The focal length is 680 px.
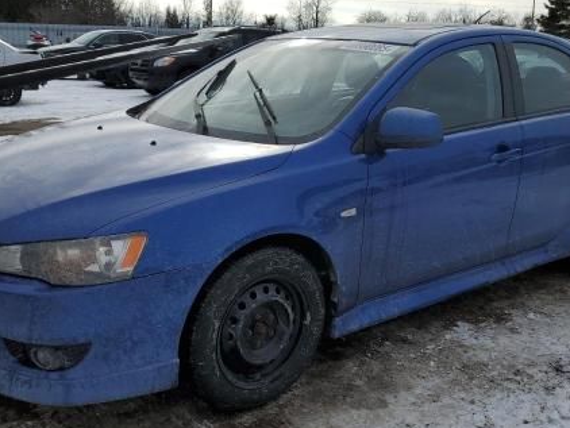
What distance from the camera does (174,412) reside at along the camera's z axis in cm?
287

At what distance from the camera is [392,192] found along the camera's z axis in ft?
10.3

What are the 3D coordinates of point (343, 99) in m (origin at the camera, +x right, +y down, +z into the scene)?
(0.28, -0.54, 3.23)

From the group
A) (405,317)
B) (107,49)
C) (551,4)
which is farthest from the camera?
(551,4)

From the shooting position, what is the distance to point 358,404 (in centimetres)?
299

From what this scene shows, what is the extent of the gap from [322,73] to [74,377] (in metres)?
1.93

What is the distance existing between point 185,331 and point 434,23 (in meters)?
2.53

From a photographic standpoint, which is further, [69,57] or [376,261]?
[69,57]

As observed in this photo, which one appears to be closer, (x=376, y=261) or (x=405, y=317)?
(x=376, y=261)

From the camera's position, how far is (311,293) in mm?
2934

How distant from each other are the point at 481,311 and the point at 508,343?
0.43 meters

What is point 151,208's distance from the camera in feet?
8.17

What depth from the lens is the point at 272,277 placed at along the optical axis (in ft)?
9.13

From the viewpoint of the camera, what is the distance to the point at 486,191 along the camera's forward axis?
3.60 meters

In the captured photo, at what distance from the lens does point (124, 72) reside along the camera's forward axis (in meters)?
17.3

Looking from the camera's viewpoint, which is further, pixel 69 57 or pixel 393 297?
pixel 69 57

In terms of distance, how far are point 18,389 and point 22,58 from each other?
13.1 meters

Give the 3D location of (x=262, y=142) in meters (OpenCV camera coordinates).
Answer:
(-0.10, -0.32, 3.05)

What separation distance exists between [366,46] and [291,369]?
1.74 m

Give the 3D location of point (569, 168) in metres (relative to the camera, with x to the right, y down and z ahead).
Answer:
(1.72, -0.28, 4.13)

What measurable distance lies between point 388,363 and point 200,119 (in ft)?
5.04

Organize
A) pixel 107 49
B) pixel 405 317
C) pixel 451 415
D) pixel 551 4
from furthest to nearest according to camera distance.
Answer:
1. pixel 551 4
2. pixel 107 49
3. pixel 405 317
4. pixel 451 415

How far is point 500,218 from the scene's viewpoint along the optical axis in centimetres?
374
